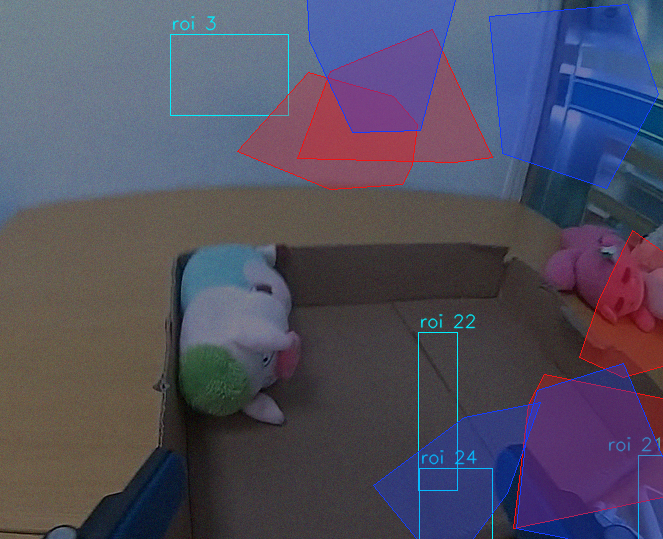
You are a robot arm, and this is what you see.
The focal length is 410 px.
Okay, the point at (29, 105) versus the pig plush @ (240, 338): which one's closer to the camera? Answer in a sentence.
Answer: From the camera's viewpoint, the closer of the point at (29, 105) and the pig plush @ (240, 338) is the pig plush @ (240, 338).
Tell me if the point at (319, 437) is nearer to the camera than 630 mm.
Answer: yes
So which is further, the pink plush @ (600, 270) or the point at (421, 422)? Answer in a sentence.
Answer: Depth comparison of the pink plush @ (600, 270) and the point at (421, 422): the farther is the pink plush @ (600, 270).
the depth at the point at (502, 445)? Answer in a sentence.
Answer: The distance between the lens and the point at (502, 445) is 335 mm.
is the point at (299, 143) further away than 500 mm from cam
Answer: yes
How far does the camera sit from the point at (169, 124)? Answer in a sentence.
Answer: The distance between the lens and the point at (169, 124) is 826 mm.
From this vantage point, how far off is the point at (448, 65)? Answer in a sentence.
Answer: The estimated depth of the point at (448, 65) from the camera is 937 mm.
